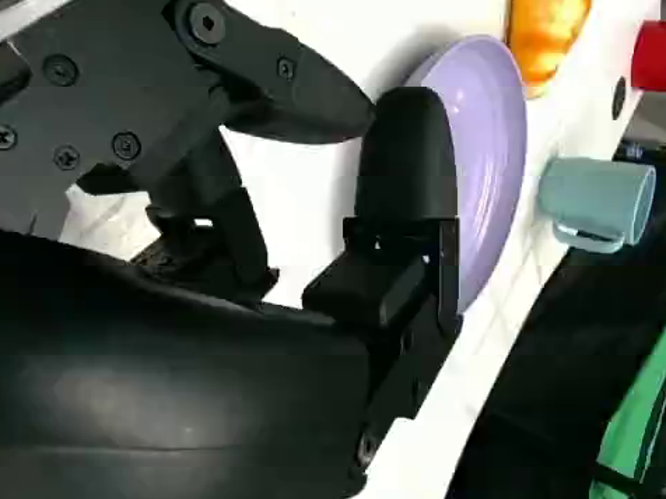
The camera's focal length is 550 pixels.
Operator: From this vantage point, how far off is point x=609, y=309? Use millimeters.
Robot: 916
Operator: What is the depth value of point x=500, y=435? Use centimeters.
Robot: 82.7
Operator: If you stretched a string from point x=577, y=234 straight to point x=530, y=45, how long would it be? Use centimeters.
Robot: 22.2
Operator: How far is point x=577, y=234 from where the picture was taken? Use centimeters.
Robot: 53.5
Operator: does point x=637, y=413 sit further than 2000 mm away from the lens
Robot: No
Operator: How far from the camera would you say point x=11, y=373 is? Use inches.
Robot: 2.0
